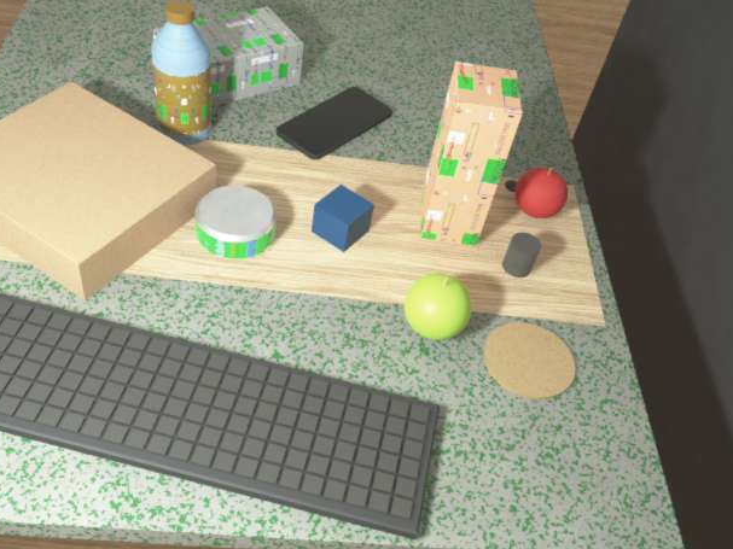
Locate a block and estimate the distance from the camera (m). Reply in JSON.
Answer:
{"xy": [342, 217], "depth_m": 0.841}

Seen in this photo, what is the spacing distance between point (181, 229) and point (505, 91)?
1.206ft

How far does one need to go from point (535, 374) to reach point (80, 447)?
0.43 meters

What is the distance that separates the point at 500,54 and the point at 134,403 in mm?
778

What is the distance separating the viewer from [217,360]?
0.73 meters

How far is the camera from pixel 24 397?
67.8cm

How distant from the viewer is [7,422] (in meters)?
0.66

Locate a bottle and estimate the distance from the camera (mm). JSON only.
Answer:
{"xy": [182, 76], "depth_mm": 876}

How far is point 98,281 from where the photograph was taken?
773 millimetres

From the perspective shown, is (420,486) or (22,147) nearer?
(420,486)

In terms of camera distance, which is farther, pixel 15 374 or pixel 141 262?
pixel 141 262

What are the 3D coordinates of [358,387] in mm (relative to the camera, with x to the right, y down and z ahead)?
(-8, 105, 732)

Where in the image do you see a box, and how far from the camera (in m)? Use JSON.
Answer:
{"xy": [73, 186], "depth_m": 0.798}

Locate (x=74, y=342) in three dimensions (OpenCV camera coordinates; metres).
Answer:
(-0.265, 0.061, 0.719)

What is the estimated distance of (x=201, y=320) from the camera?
777 mm

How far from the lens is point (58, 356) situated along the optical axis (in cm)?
70.6

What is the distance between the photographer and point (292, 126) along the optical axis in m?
0.99

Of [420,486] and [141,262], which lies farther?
[141,262]

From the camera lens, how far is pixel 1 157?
0.81 meters

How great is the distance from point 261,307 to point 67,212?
210 millimetres

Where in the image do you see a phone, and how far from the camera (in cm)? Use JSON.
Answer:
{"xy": [333, 122], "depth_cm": 100.3}
